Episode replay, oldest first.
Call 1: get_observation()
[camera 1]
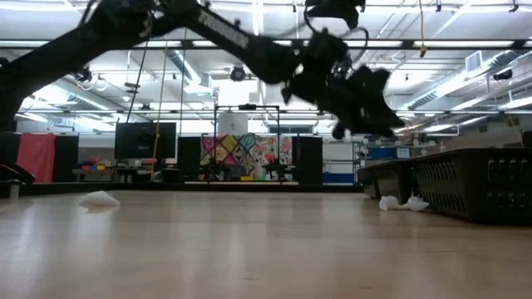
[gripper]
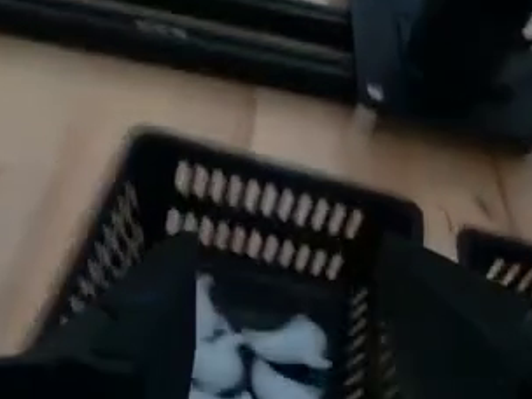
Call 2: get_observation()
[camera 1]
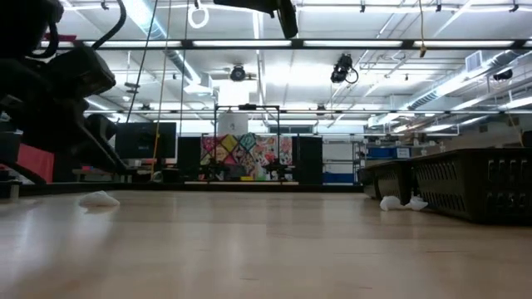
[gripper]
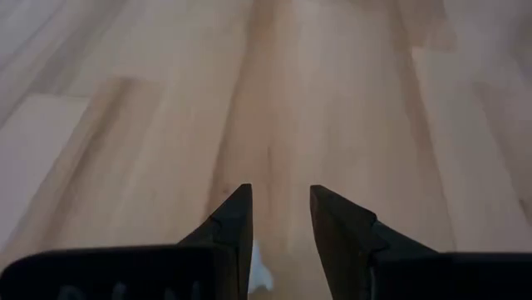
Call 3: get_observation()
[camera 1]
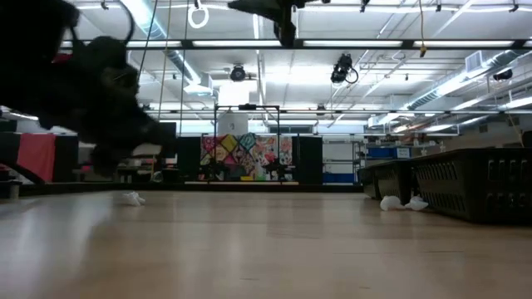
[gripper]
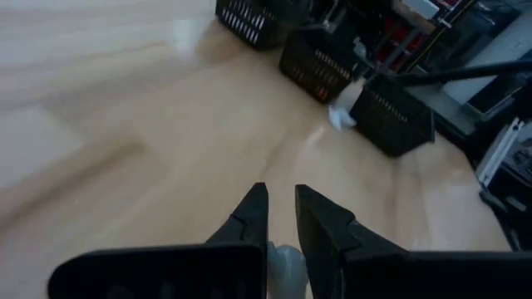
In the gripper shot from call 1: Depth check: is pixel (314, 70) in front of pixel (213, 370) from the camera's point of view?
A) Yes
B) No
B) No
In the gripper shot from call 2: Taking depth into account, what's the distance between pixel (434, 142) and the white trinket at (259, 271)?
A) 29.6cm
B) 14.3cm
B) 14.3cm
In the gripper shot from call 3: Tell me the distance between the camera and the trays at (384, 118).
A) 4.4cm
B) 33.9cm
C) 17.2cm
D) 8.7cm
B) 33.9cm
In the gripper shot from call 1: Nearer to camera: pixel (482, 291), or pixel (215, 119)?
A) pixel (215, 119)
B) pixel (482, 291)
B) pixel (482, 291)
